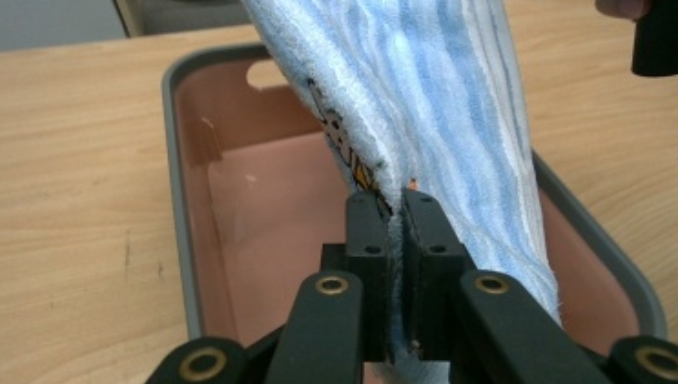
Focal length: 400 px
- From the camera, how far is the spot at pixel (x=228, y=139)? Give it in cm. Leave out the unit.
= 32.1
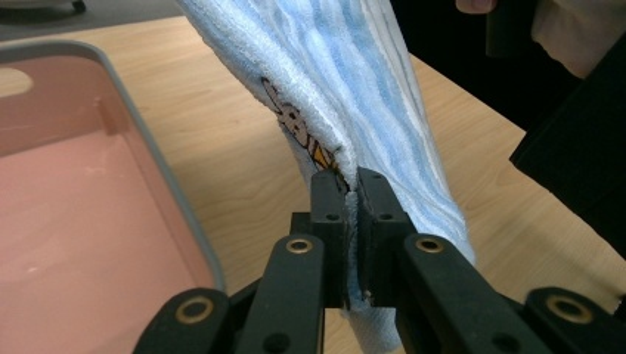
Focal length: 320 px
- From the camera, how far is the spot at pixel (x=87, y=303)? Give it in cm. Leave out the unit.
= 21.1
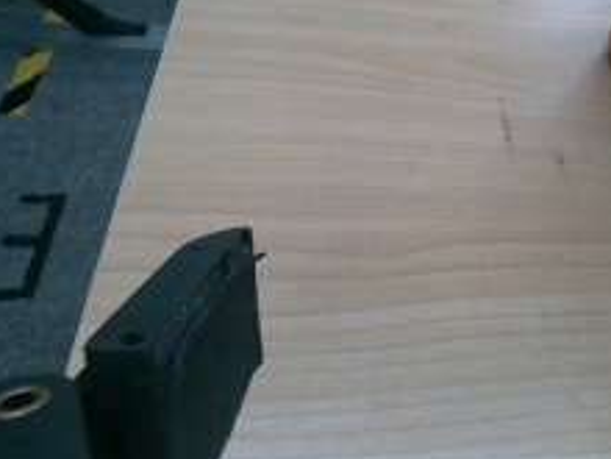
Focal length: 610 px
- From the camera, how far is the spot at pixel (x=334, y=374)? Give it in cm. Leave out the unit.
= 18.1
